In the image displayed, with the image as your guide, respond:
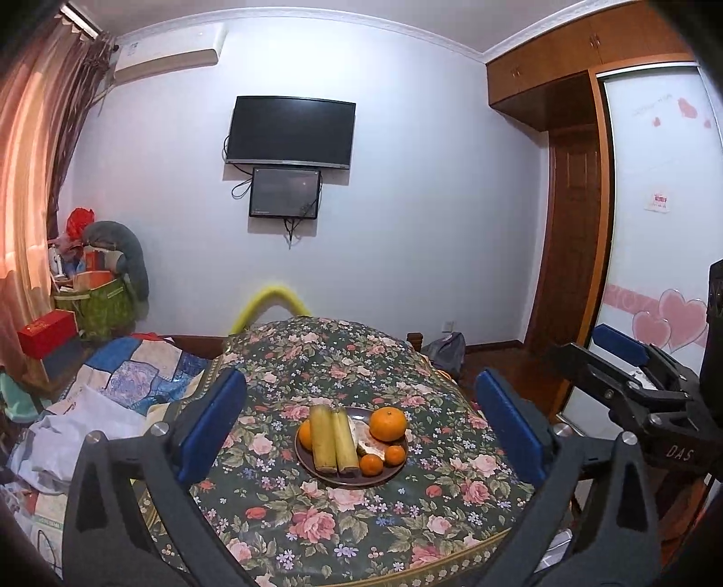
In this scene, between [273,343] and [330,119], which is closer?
[273,343]

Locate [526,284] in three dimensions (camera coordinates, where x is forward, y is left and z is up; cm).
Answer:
(217.5, -145.8, 6.0)

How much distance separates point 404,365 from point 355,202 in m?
1.139

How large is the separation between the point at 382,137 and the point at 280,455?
5.668 ft

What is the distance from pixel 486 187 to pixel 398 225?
2.580ft

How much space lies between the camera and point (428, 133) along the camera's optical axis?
1624 millimetres

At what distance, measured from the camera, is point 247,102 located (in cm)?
123.9

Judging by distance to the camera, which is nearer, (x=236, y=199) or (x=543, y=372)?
(x=236, y=199)

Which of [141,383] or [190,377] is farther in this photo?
[190,377]

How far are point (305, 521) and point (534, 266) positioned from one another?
249.5 cm

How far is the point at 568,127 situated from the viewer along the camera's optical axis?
59.68 inches

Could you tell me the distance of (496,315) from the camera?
216.8cm

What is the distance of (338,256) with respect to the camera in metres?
1.696

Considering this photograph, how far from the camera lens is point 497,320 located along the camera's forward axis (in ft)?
7.176

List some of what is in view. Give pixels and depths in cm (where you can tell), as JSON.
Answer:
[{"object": "TV", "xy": [291, 132], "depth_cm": 136.3}, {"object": "bag", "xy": [445, 352], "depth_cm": 169.2}, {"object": "patchwork quilt", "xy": [135, 375], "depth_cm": 71.4}, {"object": "floral-covered table", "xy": [343, 533]}, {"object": "dark round plate", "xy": [316, 472], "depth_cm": 36.4}, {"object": "wooden door", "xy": [569, 253], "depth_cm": 172.9}]

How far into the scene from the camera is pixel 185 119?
122.1 cm

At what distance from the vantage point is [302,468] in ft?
1.234

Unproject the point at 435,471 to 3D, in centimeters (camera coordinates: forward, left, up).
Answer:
(38.4, -12.3, -30.2)
